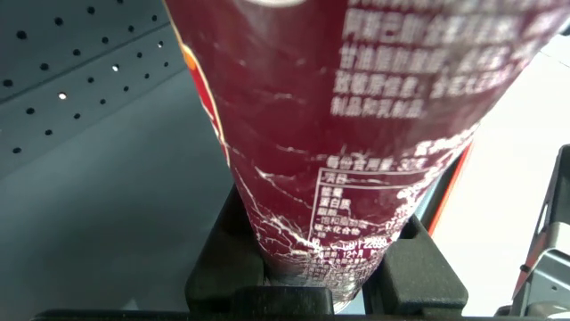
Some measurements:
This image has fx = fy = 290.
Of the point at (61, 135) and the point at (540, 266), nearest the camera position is the point at (61, 135).
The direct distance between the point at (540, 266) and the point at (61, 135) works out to 0.608 m.
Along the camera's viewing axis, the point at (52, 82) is 0.224 m out.
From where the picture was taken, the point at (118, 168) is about 0.256 m away.
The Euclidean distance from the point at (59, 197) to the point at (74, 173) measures 0.023 m.
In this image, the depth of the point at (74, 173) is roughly 0.246 m.
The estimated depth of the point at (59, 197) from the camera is 0.233 m.
